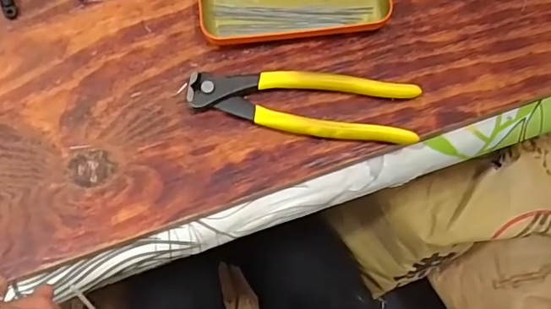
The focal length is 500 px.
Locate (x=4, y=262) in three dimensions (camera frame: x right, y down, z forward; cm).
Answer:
(-18.2, 7.2, 33.7)

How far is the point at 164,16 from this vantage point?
0.400 m

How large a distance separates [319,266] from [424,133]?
0.897ft

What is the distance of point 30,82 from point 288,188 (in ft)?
0.690

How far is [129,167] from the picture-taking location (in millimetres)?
359

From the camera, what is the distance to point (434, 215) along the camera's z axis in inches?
21.08

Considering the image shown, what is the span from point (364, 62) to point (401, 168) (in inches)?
3.40

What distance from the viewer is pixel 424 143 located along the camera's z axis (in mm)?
388

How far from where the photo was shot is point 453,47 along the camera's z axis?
0.394 metres

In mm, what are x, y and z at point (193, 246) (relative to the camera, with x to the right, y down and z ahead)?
(-60, 68, 367)

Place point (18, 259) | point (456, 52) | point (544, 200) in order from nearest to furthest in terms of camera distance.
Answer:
1. point (18, 259)
2. point (456, 52)
3. point (544, 200)

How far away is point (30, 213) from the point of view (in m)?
0.349

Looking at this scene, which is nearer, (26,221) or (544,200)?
(26,221)

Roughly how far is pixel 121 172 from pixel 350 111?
173mm

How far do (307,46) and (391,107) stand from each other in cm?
8.1

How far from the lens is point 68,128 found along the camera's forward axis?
0.368 metres

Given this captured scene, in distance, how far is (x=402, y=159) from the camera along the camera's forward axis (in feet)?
1.258

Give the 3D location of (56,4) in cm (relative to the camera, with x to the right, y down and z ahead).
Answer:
(-17.6, -12.0, 40.3)

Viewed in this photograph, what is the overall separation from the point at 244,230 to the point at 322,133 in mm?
91

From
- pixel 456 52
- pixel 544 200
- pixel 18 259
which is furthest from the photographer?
pixel 544 200

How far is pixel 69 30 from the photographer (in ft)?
1.294

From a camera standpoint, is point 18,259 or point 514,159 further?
point 514,159

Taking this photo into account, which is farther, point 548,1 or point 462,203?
point 462,203
